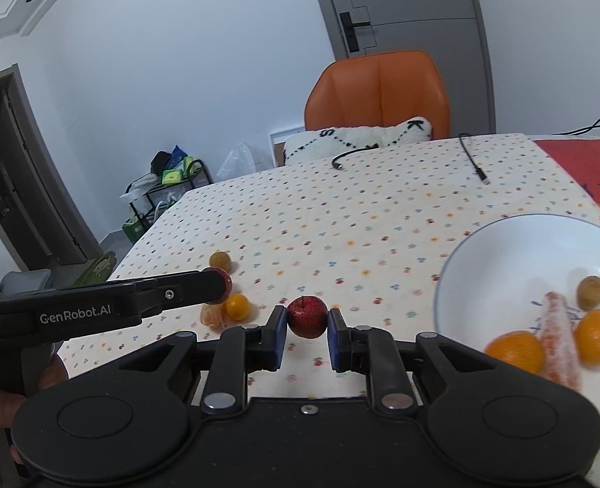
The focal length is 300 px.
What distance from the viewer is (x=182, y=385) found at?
0.230 feet

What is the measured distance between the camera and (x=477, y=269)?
0.682ft

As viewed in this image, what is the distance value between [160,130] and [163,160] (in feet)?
0.795

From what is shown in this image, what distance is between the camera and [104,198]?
228.4 cm

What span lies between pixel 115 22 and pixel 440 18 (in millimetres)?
2070

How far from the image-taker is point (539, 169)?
1.072 ft

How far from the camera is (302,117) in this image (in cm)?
167.3

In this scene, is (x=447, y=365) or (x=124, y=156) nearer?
(x=447, y=365)

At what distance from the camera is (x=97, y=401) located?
48mm

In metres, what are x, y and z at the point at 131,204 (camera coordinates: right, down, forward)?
(-1.245, -0.286, 1.971)

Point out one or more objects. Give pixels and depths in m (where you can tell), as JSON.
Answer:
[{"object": "peeled citrus segment", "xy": [560, 346], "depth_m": 0.116}, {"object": "brownish-green fruit", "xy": [591, 292]}, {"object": "small red apple", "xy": [307, 317], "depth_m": 0.129}, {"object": "white bowl", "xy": [503, 233], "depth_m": 0.215}]

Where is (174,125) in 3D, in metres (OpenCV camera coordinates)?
(-0.856, -0.797, 1.806)

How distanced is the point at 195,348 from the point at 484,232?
0.231 m

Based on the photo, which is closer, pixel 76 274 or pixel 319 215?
pixel 319 215

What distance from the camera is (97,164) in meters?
2.077

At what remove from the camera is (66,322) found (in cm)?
9.0

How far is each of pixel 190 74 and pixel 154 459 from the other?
2010 millimetres

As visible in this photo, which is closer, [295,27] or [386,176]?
[386,176]
